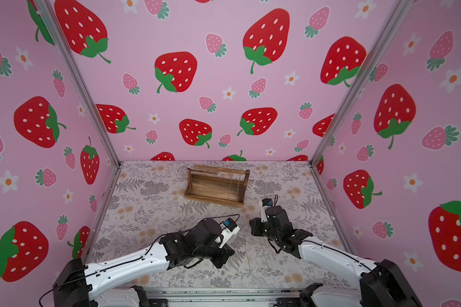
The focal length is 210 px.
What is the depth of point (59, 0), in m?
0.699
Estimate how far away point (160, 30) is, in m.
0.760
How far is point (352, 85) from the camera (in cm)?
91.1
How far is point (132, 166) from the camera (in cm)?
122.5
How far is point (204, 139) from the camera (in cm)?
115.2
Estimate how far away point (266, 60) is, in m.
0.848
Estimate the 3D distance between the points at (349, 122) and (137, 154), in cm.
112.7
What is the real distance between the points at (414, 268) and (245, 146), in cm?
83.9
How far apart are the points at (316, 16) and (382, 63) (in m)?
0.323
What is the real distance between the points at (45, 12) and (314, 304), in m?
1.292
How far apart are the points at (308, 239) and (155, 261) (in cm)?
43.9
